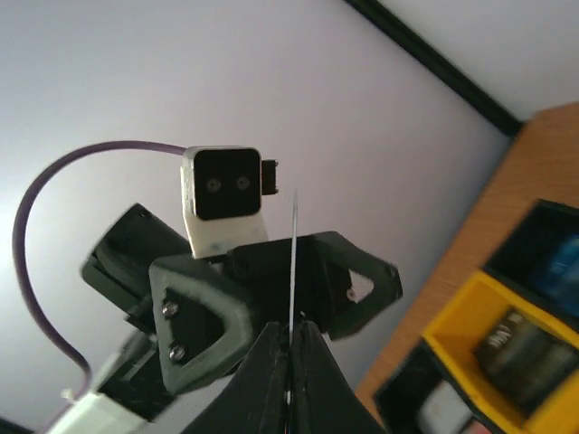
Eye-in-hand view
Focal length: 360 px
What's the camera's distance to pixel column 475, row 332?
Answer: That's 48.8 cm.
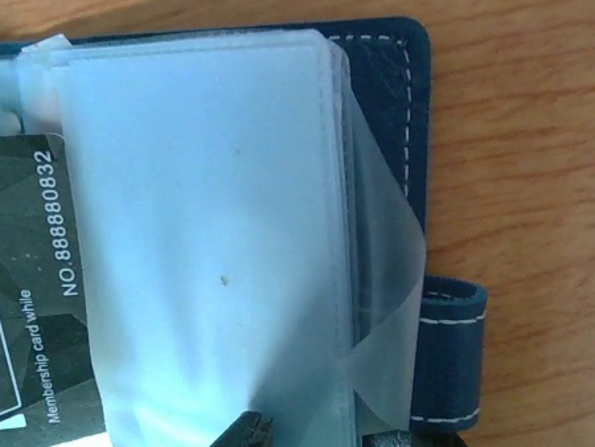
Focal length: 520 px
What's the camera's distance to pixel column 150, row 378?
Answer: That's 9.7 cm.
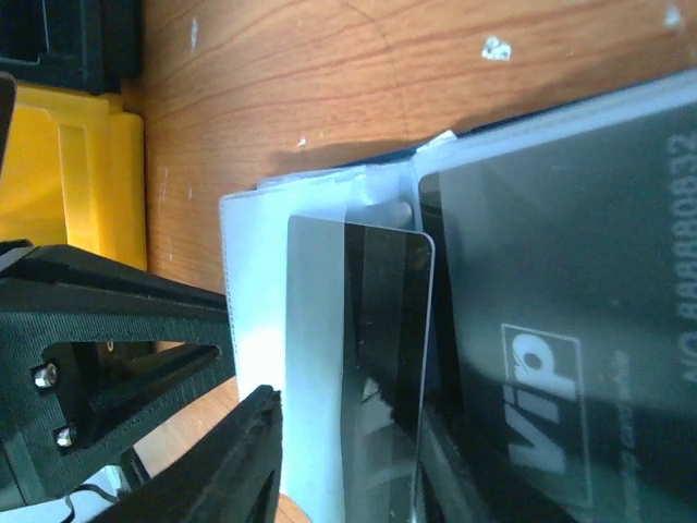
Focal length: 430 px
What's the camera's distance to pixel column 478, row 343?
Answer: That's 7.7 cm.
